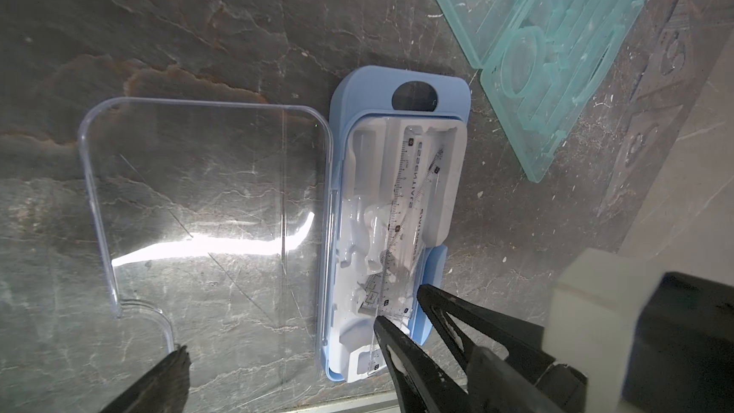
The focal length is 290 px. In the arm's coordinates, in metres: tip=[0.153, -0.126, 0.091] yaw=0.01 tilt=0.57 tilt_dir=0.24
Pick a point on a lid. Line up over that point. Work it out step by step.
Lid: pixel (206, 174)
Going straight down, the gripper lands at: (253, 261)
Gap right in the picture ≈ -0.018 m
Gap up in the picture ≈ 0.049 m
Picture right, in the arm's axes = (cos(yaw), sin(yaw)) = (cos(0.01), sin(0.01)) = (1.000, 0.010)
Picture up, in the arm's axes = (-sin(yaw), cos(yaw)) = (-0.010, 1.000)
Move = gap right × picture right + gap up × picture up = -0.018 × (1.000, 0.010) + 0.049 × (-0.010, 1.000) = (-0.018, 0.049) m
Target = tip + move = (0.153, -0.126) + (-0.018, 0.049) = (0.135, -0.077) m
Distance to move = √((-0.018)² + 0.049²) = 0.052 m
Lined up already (within 0.02 m)? 0.052 ≥ 0.02, so no
